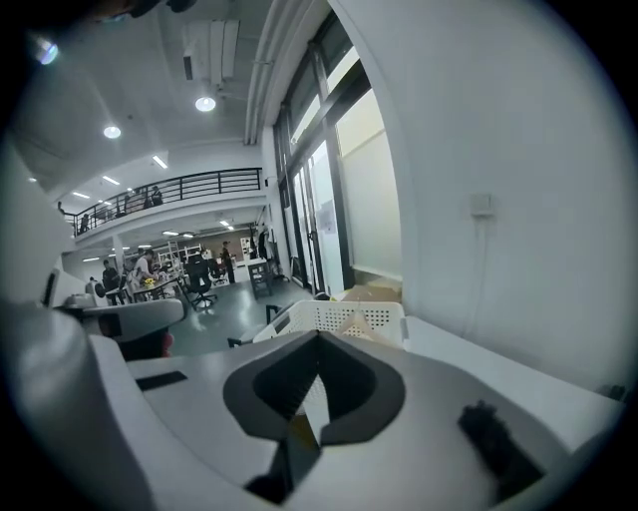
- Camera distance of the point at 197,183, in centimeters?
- 364.4 cm
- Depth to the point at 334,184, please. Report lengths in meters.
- 1.616 m
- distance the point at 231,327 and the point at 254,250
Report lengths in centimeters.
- 261.4 cm
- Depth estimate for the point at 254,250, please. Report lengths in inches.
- 167.2 in
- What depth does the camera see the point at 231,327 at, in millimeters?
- 2084 mm
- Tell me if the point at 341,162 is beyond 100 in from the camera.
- nope
